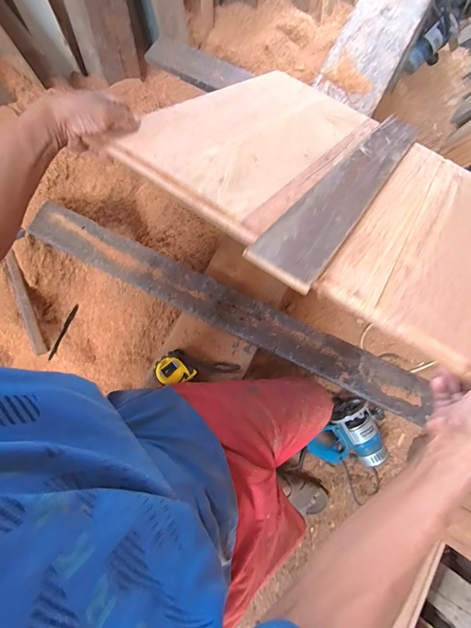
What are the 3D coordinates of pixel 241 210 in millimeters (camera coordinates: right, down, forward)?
(8, -137, 460)

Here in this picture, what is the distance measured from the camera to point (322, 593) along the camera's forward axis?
325 mm

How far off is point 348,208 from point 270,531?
0.566m

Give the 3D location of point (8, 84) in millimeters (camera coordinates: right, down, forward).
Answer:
(-498, -505, 758)

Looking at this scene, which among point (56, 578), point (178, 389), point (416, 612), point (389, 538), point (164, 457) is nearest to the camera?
point (56, 578)

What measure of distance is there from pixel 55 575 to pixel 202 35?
1457 millimetres

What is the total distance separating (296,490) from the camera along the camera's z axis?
1.172m

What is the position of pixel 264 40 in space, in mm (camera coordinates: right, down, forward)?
(108, -1016, 1282)

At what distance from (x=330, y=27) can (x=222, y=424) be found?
1671 mm

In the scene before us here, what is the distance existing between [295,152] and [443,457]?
50.6 cm

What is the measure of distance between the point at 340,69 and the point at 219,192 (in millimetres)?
697

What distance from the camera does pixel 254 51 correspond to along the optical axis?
1261 millimetres

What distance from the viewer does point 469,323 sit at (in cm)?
42.5

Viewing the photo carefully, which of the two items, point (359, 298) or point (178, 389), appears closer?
point (359, 298)

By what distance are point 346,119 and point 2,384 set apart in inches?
31.64

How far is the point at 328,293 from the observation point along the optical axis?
42.1cm

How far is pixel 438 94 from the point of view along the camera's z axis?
1.542m

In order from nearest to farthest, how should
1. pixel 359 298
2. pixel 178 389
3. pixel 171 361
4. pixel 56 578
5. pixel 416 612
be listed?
pixel 56 578
pixel 359 298
pixel 178 389
pixel 171 361
pixel 416 612

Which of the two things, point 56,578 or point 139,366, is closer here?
point 56,578

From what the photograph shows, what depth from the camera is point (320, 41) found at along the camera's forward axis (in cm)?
135.2

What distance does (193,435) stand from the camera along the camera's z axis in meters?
0.518

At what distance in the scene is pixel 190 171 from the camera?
477 millimetres

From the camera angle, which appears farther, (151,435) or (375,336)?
(375,336)
